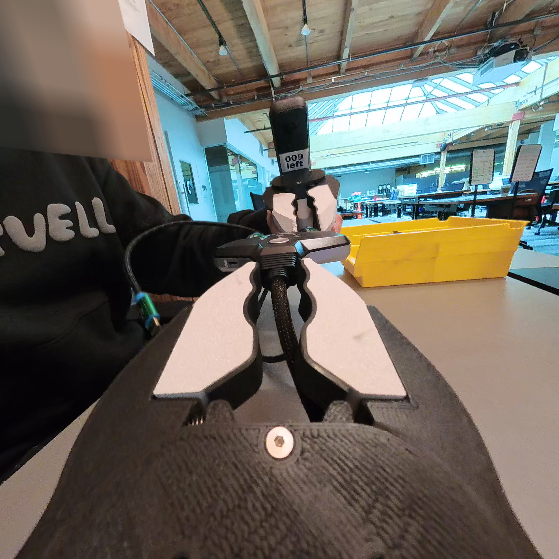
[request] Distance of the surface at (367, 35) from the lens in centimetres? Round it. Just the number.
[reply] 387
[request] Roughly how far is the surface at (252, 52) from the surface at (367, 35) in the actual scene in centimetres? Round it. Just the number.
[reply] 192
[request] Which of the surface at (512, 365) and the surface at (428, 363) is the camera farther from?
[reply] surface at (512, 365)
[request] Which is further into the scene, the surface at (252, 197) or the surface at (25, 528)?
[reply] surface at (252, 197)
